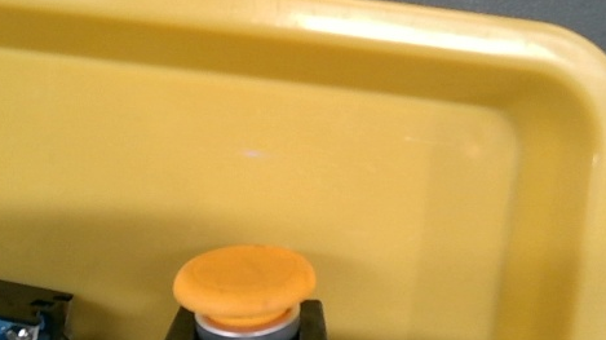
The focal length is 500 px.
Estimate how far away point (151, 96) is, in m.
0.169
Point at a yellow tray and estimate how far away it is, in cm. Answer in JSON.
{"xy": [76, 126], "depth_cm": 16.9}
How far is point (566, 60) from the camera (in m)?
0.146
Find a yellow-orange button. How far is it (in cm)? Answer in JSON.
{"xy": [239, 286], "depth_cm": 12.5}
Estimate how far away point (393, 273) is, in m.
0.176
